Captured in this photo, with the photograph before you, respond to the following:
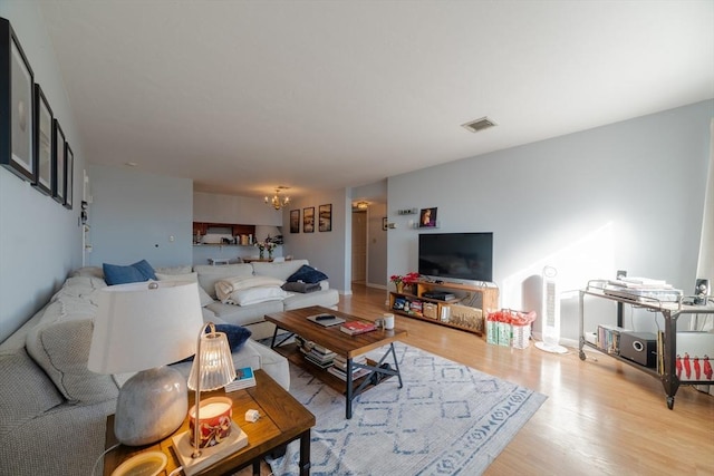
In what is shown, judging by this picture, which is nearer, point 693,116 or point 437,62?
point 437,62

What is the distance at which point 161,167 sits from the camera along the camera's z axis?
4.38 m

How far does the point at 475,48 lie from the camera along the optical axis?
1.67 metres

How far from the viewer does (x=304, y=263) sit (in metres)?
4.28

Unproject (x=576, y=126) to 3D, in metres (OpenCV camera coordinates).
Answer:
(2.27, -1.15, 2.86)

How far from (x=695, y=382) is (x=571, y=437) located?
121 cm

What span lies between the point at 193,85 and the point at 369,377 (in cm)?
258

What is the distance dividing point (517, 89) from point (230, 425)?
2690 millimetres

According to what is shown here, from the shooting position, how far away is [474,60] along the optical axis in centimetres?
179

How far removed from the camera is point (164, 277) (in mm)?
3021

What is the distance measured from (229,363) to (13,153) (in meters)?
1.05

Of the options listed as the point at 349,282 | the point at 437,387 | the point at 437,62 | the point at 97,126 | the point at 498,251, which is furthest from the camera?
the point at 349,282

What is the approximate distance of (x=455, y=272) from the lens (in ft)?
12.8

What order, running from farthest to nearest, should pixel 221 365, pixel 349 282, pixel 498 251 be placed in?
pixel 349 282, pixel 498 251, pixel 221 365

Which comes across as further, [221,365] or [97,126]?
[97,126]

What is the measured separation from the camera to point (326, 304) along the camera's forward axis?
12.2 ft

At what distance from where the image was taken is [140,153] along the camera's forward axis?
3.69 metres

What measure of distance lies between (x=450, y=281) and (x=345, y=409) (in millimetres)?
2750

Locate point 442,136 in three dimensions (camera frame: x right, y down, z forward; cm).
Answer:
(96, -114, 310)

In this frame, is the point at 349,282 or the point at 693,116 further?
the point at 349,282

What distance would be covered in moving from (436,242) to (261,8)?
11.3 feet

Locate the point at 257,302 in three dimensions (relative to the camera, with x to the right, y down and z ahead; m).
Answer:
(-1.12, 0.72, 3.09)

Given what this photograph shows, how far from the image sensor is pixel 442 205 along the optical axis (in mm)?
4266
